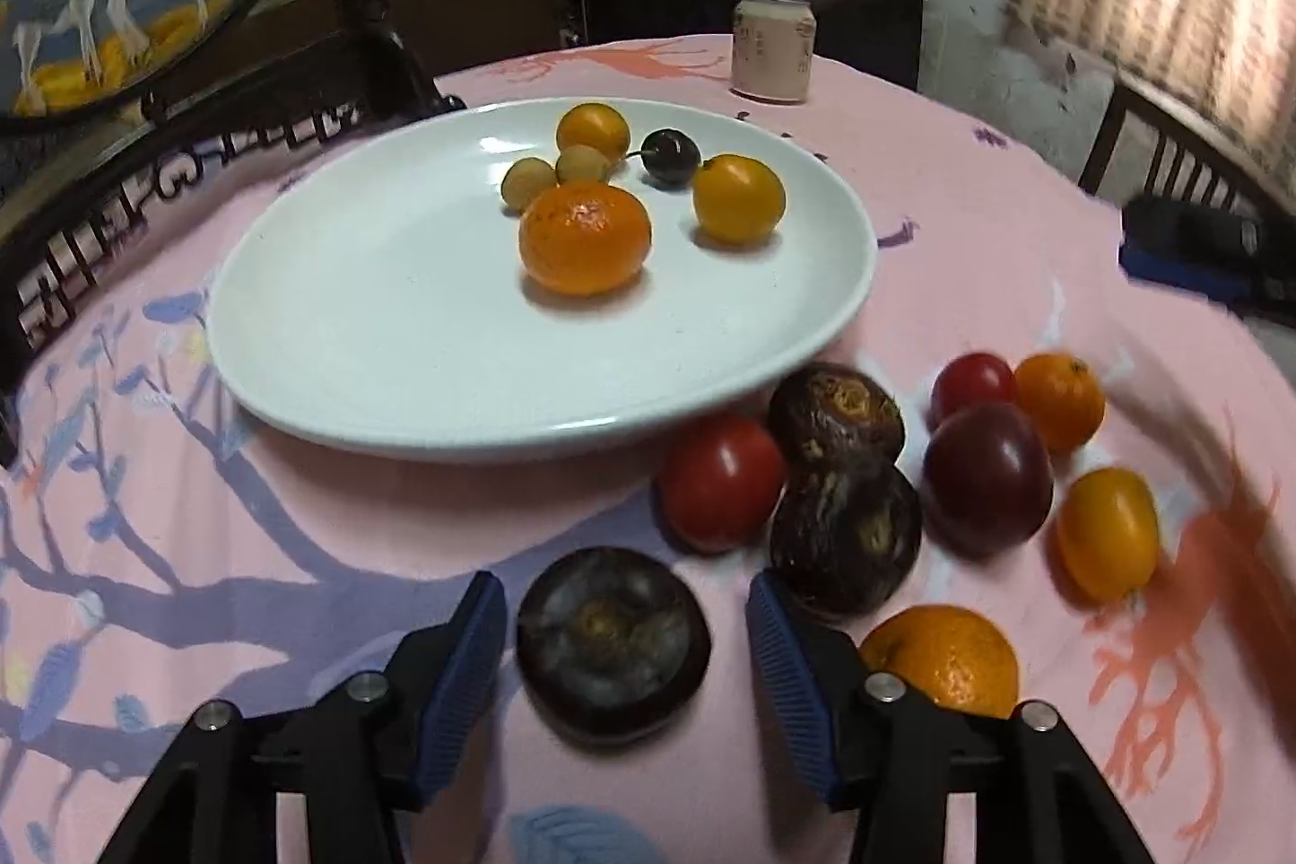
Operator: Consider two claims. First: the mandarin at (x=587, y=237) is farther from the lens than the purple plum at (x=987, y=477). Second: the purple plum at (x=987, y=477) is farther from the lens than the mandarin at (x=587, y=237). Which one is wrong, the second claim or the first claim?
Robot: the second claim
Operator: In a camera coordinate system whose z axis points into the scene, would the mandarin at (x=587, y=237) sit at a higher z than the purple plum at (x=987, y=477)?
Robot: yes
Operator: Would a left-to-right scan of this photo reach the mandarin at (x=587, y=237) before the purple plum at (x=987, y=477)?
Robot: yes
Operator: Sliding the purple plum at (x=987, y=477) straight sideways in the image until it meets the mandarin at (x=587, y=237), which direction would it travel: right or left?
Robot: left
